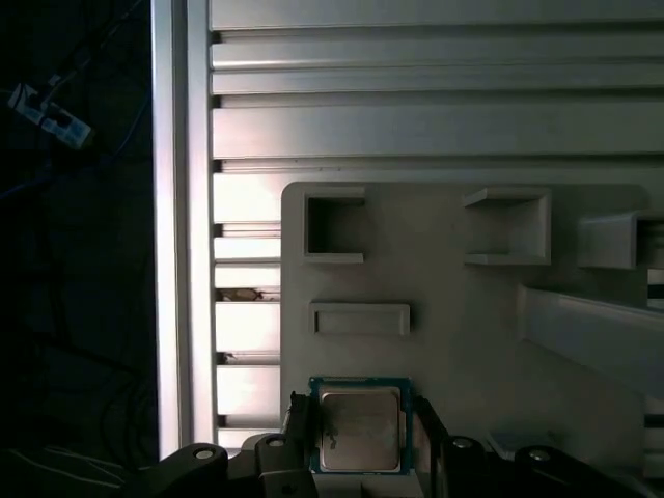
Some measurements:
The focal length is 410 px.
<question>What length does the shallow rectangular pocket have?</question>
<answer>58 millimetres</answer>
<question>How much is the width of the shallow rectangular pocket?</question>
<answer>18 millimetres</answer>
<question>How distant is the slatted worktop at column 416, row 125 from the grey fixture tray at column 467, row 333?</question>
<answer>129 millimetres</answer>
